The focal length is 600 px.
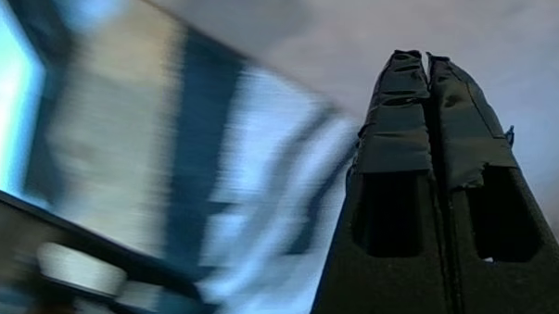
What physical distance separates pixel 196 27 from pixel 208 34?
15 millimetres

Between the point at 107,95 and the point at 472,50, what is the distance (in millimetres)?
446

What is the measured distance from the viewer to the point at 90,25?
703 mm

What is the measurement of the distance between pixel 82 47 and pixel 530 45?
0.54 metres

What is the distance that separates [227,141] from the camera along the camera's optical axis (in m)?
0.77

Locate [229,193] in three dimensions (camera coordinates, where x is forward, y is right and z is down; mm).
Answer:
(803, -62, 45)

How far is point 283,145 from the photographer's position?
0.77 m

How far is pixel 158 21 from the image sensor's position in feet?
2.30

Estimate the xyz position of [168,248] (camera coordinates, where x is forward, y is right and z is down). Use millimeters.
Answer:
(840, -144, 120)

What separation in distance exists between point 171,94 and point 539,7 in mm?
460

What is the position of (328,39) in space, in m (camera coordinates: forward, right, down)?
(0.706, 0.060, -0.141)

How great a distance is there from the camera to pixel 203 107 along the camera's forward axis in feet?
2.45

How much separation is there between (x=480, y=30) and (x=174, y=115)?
39.0 centimetres

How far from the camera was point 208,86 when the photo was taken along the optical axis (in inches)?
28.93

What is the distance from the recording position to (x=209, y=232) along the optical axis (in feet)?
2.72

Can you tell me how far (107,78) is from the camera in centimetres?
73.1

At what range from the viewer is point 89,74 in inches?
28.69
